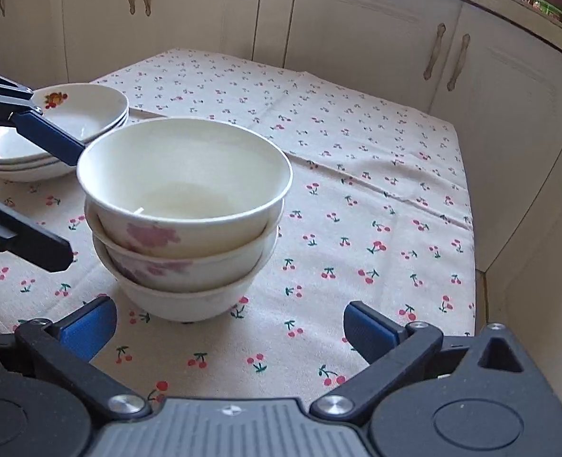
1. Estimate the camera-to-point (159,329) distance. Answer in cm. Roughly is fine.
20 centimeters.
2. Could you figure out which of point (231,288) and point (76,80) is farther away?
Point (76,80).
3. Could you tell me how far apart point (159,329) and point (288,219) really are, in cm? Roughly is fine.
14 centimeters.
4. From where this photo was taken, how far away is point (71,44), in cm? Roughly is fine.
96 centimeters.
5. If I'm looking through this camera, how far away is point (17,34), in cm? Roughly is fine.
99 centimeters.
